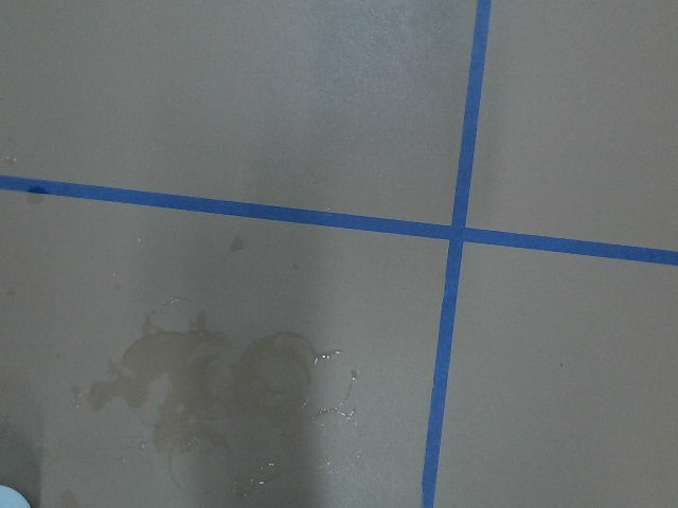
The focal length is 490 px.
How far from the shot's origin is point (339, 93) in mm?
347

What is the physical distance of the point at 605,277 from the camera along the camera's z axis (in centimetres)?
34.2

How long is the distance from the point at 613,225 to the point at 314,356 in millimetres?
229

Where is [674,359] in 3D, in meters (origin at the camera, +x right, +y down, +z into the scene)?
(0.235, 0.075, 0.341)

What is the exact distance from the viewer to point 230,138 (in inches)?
13.71

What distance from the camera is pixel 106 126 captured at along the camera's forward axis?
0.350 m

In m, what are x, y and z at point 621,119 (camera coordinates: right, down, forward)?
(0.198, -0.093, 0.342)

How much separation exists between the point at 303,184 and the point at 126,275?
0.467 feet

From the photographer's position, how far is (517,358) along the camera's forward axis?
34.3 centimetres

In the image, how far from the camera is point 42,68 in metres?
0.352

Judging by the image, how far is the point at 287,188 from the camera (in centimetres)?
34.7

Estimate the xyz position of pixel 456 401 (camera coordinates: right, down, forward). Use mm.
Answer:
(82, 105, 344)

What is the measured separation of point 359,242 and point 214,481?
199 mm

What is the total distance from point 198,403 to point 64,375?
0.325 ft

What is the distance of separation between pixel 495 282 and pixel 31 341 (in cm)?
33.4

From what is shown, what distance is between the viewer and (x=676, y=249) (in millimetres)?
341

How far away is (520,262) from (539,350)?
0.207ft

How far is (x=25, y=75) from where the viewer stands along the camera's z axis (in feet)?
1.155
